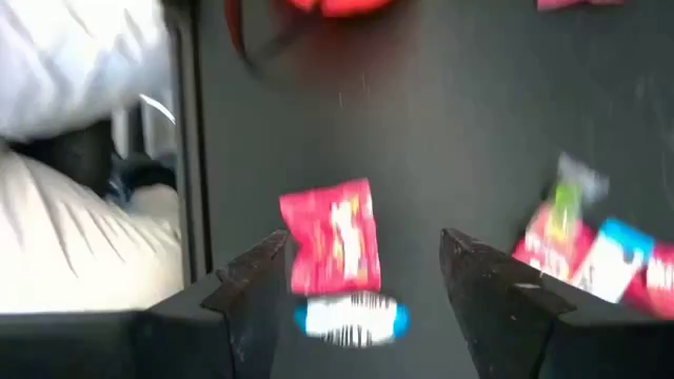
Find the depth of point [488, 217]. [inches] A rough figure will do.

11 in

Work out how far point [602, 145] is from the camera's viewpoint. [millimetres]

266 mm

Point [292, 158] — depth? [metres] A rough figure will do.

0.28 m

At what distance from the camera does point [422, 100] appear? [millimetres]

275 mm

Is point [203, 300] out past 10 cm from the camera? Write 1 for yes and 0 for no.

0

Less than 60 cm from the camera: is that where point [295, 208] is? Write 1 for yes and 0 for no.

1

